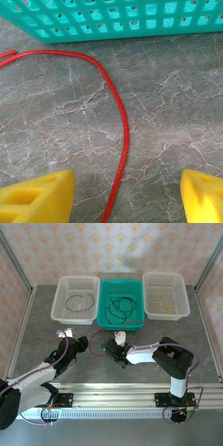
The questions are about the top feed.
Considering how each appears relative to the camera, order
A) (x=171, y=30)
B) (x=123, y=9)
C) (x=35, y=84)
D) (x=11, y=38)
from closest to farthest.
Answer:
(x=123, y=9), (x=171, y=30), (x=35, y=84), (x=11, y=38)

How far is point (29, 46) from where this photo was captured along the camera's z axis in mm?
155

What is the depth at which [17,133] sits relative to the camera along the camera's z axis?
12.9 cm

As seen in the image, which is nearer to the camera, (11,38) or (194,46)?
(194,46)

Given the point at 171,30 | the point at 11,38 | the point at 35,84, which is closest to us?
the point at 171,30

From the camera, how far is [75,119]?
0.403 ft

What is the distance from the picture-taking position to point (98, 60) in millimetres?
135

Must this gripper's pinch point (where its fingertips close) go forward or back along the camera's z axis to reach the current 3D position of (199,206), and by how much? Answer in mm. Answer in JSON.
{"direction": "back", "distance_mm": 24}

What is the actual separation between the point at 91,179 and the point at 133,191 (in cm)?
2.5

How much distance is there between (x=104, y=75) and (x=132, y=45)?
0.104 ft

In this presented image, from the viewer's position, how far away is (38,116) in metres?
0.13

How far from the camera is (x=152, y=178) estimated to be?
100 millimetres

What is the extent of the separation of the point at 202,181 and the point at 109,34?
0.347ft

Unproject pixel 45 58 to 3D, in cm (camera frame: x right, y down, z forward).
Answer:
(-5.2, -4.1, 14.7)

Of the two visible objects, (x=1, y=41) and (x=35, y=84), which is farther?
(x=1, y=41)

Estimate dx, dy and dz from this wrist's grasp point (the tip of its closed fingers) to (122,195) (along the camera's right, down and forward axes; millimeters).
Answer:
(-2, 12, 7)

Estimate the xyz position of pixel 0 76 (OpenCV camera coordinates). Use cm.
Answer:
(-8.7, -2.7, 15.0)

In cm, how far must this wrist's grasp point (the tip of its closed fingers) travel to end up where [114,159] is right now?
1.7

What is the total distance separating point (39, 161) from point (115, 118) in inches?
2.15

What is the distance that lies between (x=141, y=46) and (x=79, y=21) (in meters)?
0.05

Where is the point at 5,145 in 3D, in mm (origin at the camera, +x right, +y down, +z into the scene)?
(-70, 23, 127)

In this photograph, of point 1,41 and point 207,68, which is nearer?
point 207,68

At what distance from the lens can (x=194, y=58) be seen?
119 mm

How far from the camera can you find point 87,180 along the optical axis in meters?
0.11

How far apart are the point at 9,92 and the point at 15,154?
49mm

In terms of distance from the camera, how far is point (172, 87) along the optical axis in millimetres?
116

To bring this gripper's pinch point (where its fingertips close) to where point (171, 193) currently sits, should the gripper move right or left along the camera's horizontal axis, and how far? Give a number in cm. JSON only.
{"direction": "right", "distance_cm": 2.4}
